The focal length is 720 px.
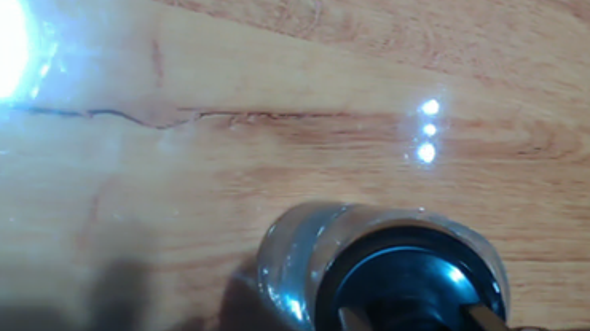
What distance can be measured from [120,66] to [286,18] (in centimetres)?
8.5

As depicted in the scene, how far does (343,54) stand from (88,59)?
0.126m

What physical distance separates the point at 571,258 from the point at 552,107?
0.300ft

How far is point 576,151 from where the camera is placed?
1.427 feet

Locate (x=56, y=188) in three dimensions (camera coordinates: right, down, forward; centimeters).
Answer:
(-10.0, 1.0, 30.2)

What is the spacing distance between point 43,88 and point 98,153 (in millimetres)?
35

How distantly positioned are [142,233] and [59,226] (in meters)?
0.035

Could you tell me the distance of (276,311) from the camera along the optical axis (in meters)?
0.337

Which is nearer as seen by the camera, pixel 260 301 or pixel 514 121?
pixel 260 301

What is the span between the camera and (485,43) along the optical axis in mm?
405

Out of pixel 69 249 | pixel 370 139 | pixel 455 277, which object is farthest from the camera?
pixel 370 139

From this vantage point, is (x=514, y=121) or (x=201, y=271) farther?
(x=514, y=121)

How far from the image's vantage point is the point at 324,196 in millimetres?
359

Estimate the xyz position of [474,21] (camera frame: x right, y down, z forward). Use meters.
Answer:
(0.100, -0.080, 0.401)

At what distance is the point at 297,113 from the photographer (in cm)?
35.2

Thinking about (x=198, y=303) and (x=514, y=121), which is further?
(x=514, y=121)

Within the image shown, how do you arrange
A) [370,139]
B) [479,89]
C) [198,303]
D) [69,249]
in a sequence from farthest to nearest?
[479,89] → [370,139] → [198,303] → [69,249]

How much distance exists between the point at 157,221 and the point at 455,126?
173 millimetres

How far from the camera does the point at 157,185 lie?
0.321m

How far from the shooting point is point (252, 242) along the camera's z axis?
1.118 feet

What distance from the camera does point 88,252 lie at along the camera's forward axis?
30.8 centimetres

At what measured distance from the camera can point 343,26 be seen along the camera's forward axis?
0.363 m

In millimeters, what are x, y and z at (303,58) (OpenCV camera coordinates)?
(4, -53, 354)
